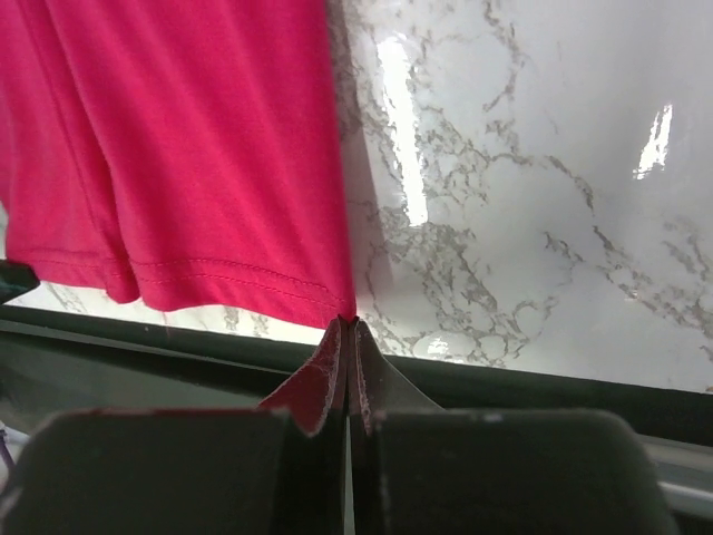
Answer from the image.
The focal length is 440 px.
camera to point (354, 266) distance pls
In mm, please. 154 mm
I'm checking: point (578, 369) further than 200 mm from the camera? no
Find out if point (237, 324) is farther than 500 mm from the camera no
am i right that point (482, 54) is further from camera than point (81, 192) no
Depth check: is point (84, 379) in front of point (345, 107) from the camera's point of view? no
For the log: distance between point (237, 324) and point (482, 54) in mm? 148 mm
